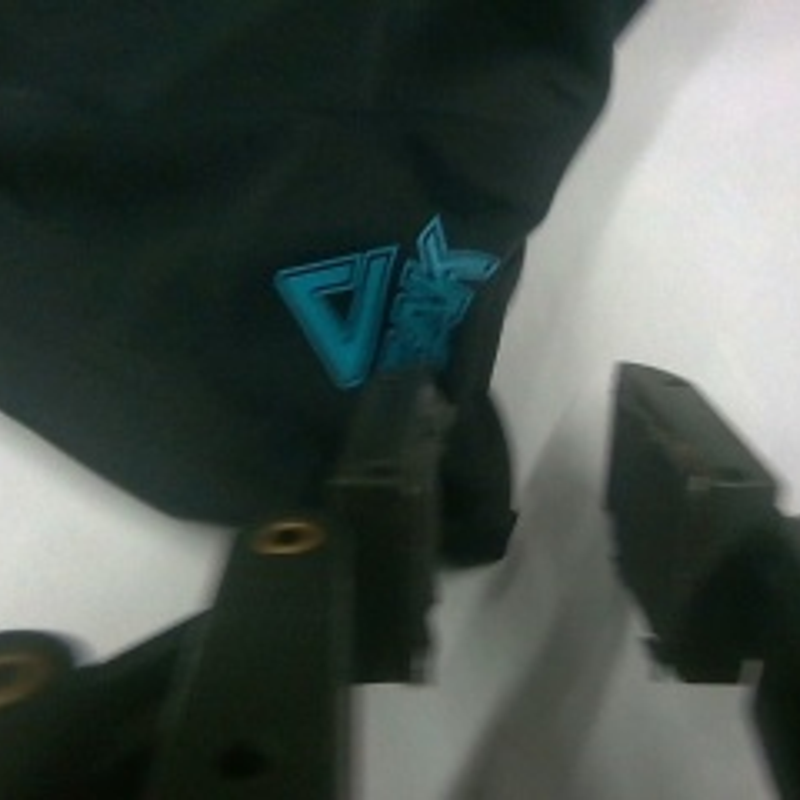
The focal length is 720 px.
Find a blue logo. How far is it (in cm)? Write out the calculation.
Position in the image: (435, 295)
Opposite edges: (309, 337), (495, 272)
Apparent size = √((495 - 309)² + (337 - 272)²) = 197 px
Real size ≈ 3.0 cm
Depth = focal length · real size / apparent size = 720 · 3.0 / 197 = 11.0 cm
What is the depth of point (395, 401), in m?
0.091
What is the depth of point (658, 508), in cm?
7.8
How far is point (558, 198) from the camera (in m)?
0.130
